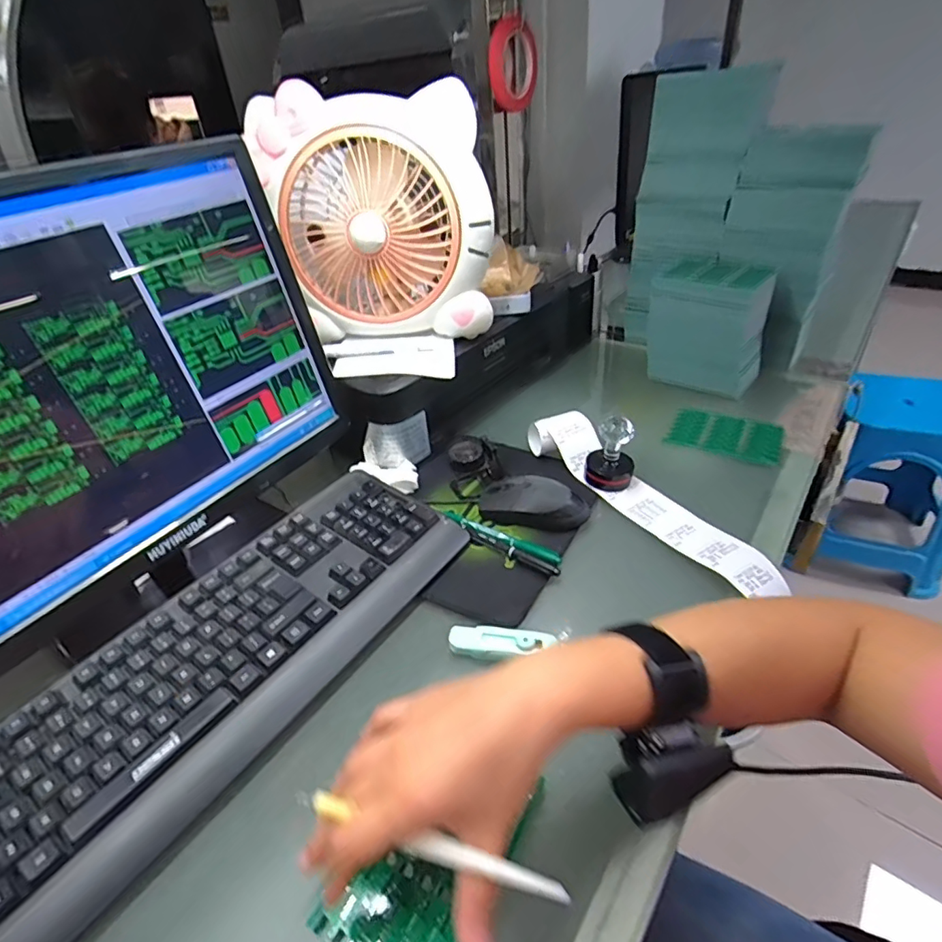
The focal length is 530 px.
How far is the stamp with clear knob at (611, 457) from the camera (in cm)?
57.8
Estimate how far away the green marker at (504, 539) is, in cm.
53.3
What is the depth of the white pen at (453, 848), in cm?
27.0
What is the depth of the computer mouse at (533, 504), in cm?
55.2
